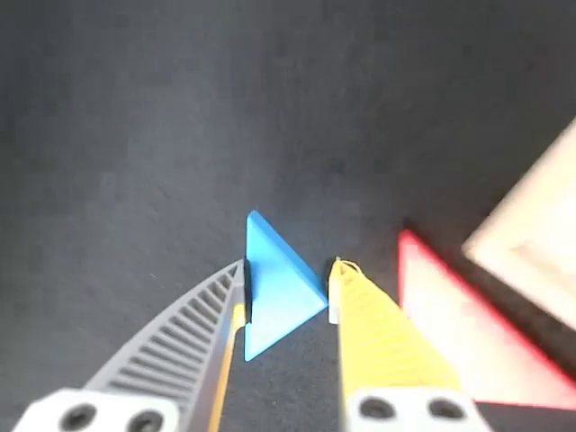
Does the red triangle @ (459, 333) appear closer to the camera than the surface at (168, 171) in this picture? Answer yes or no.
Yes.
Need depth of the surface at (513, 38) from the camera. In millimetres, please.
Close to 127 millimetres.
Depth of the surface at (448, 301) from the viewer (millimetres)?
Somewhere near 153 millimetres.
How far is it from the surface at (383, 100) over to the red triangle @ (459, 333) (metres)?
Straight line: 0.091 metres.
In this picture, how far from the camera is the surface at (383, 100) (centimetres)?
Approximately 14.6 centimetres.
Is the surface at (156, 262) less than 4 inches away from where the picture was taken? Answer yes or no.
No.
